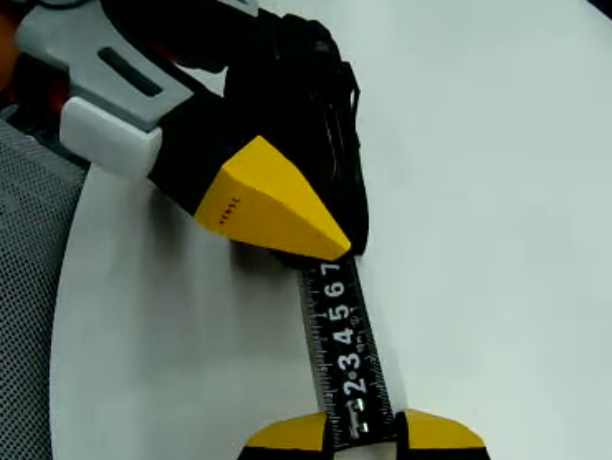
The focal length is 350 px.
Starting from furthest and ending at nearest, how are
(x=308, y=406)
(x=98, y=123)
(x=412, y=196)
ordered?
(x=412, y=196) → (x=308, y=406) → (x=98, y=123)

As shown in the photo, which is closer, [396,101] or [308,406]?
[308,406]

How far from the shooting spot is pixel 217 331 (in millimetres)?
157

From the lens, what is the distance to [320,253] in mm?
120

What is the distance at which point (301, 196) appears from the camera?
112 millimetres

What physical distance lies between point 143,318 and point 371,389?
12.7cm

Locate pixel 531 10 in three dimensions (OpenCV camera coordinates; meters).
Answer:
(0.229, -0.243, 0.263)

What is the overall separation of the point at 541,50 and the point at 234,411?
338 millimetres

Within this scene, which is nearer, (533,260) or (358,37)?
(533,260)

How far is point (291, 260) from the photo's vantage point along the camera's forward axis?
0.151 meters

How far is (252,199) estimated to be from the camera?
0.104 m

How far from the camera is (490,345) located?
12.4 cm

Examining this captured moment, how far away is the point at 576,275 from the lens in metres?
0.126

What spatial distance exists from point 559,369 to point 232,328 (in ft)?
0.482

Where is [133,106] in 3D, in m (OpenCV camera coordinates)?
(-0.052, -0.035, 0.089)

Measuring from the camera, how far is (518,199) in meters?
0.154

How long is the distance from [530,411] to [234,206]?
13.5 centimetres

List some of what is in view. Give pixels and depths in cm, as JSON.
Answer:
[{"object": "blade", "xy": [343, 356], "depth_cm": 11.3}]
